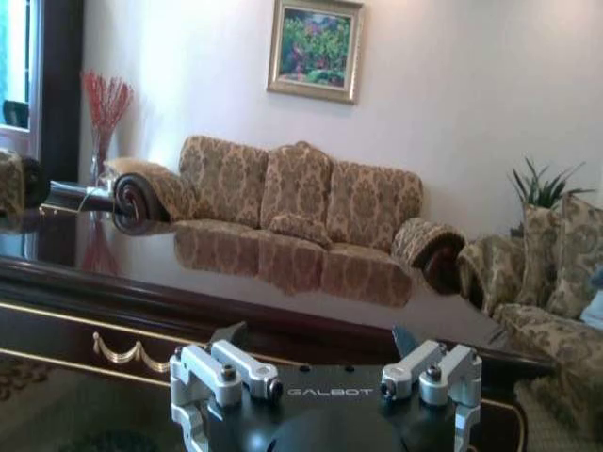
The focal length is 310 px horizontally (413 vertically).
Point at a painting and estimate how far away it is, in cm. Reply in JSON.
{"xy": [317, 33], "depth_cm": 275.9}
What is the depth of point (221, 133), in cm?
288.3
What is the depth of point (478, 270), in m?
1.64
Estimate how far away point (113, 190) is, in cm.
206.5
